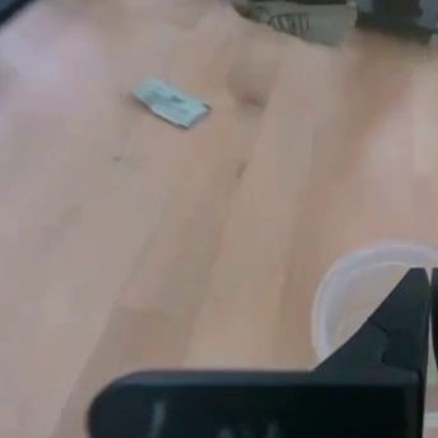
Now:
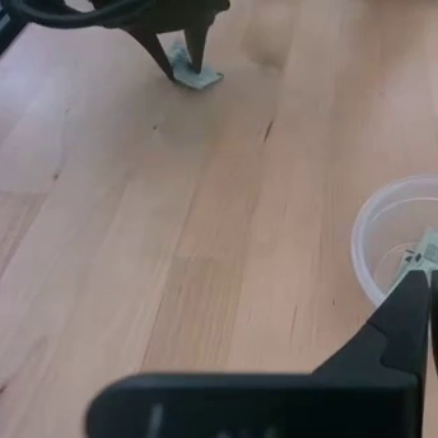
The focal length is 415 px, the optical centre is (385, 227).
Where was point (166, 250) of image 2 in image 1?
[106, 300]
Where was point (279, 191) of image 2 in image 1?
[243, 242]
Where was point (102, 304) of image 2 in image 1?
[18, 362]
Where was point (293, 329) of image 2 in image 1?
hidden
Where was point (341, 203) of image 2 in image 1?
[308, 260]
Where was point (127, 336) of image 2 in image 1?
[42, 403]
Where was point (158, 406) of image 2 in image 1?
on the gripper
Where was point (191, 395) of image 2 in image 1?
on the gripper
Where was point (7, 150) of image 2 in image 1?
out of view
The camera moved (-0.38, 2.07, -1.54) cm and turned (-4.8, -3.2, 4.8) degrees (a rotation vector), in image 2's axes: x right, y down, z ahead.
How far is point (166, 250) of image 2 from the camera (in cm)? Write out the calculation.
Match in image 1: (106, 300)
Lens distortion: small
Corrected for the turn = (106, 300) rotated by (4.8, 3.2, -4.8) degrees = (147, 284)
Parallax in y = 284 - 250 = 34 px
Pixels from centre = 284 - 227 = 57 px
Depth = (focal length * move down - pixels from centre * move ahead) / parallax = (415 * 2.07 - 57 * (-1.54)) / 34 = (859.05 - (-87.78)) / 34 = 946.83 / 34 = 27.8 cm
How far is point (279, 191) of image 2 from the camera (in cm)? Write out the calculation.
Match in image 1: (243, 242)
Lens distortion: small
Corrected for the turn = (243, 242) rotated by (4.8, 3.2, -4.8) degrees = (269, 218)
Parallax in y = 218 - 191 = 27 px
Pixels from centre = 218 - 227 = -9 px
Depth = (focal length * move down - pixels from centre * move ahead) / parallax = (415 * 2.07 - (-9) * (-1.54)) / 27 = (859.05 - 13.86) / 27 = 845.19 / 27 = 31.3 cm
